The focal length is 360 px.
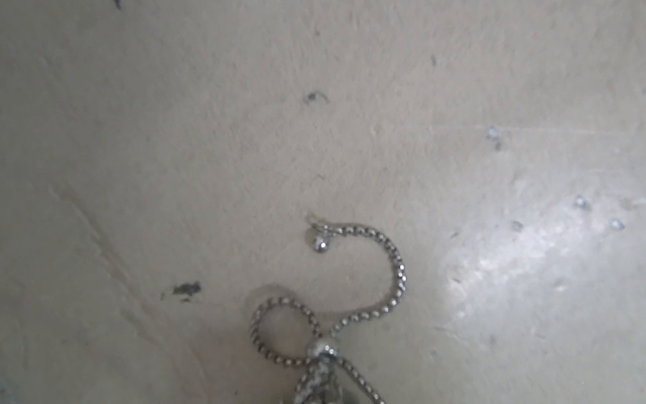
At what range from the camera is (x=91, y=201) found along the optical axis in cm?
9.0

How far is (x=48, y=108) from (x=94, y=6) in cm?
2.4

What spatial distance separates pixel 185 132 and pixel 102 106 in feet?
0.06

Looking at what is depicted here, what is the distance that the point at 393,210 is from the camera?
0.274ft

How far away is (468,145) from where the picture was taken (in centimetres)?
8.0

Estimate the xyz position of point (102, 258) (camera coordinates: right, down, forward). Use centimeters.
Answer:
(-5.4, 1.3, 9.2)

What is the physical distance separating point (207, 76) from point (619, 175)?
9.6cm

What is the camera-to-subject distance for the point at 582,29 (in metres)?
0.07

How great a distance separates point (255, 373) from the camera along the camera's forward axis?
0.301ft

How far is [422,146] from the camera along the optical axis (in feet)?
0.27

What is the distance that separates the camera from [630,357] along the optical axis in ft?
0.27

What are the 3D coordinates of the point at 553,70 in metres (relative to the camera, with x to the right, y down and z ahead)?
(0.051, -0.027, 0.076)

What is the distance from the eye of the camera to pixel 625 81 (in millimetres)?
75

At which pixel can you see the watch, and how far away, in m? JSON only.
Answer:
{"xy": [323, 350], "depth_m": 0.089}
